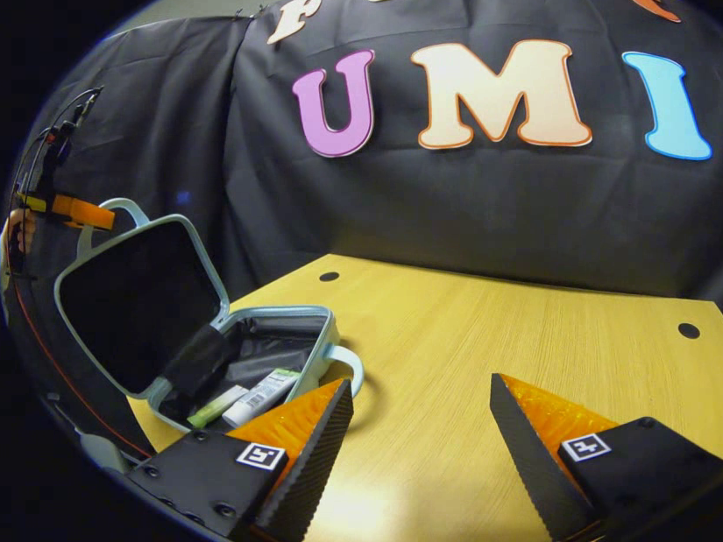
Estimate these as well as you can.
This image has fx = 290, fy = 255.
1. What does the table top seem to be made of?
It seems to be made of wood or a wood-look board.
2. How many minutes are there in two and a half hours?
150 minutes
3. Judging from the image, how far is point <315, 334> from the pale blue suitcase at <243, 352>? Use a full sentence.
Taking depth into account, point <315, 334> and the pale blue suitcase at <243, 352> are 14.8 centimetres apart.
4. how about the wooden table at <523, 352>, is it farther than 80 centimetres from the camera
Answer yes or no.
no
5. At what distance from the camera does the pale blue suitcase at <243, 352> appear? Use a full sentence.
In this image, the depth of the pale blue suitcase at <243, 352> is roughly 46.1 centimetres.
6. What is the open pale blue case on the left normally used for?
It is normally used for carrying belongings, such as when travelling.
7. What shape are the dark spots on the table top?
Round
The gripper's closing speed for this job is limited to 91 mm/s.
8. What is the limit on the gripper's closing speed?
91 mm/s
